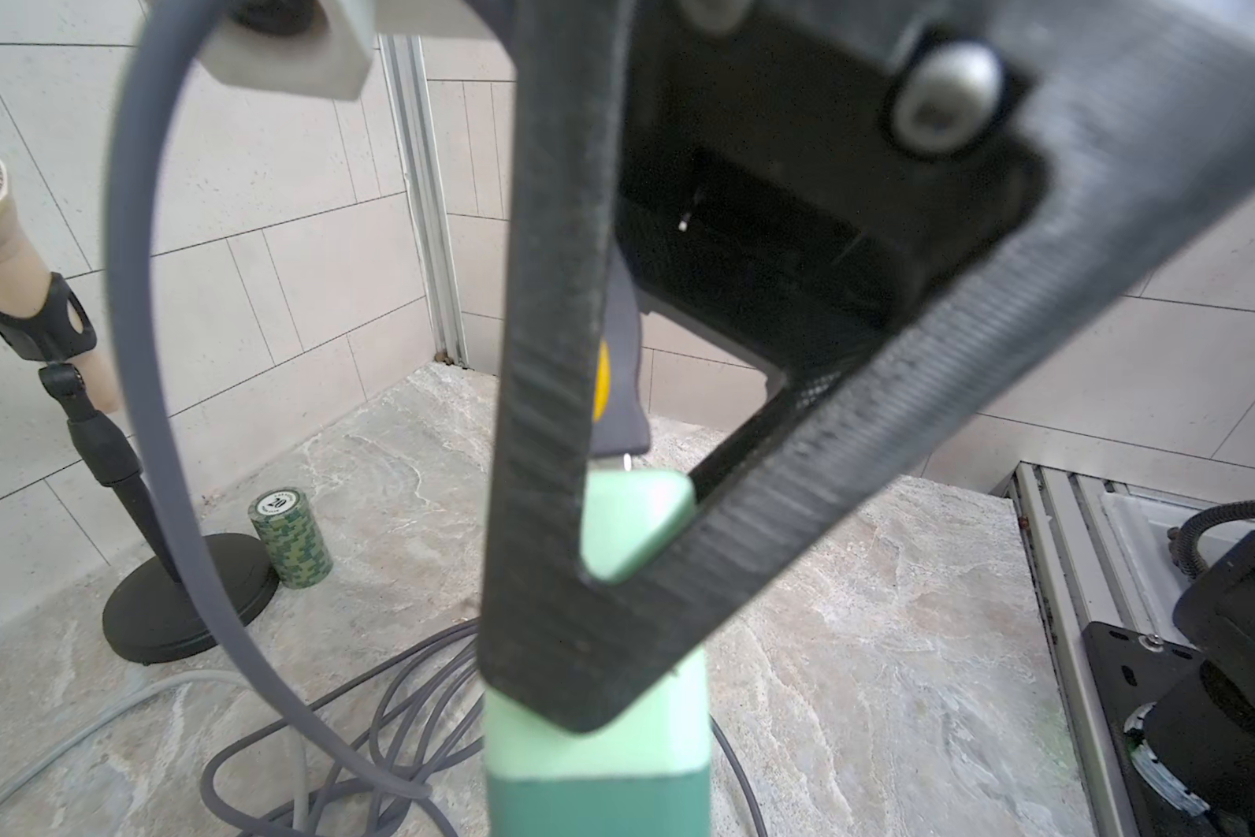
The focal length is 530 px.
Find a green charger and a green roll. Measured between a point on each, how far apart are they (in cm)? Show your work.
Green charger: at (599, 805), depth ≈ 6.2 cm
Green roll: at (284, 522), depth ≈ 38.2 cm
Offset across the image ≈ 23.2 cm
Depth offset = 38.2 - 6.2 = 32.0 cm
Straight-line distance = sqrt(offset across the image^2 + depth offset^2) = sqrt(23.2^2 + 32.0^2) = 39.5 cm
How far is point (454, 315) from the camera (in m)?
0.740
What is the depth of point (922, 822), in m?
0.292
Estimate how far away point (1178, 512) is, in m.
0.482
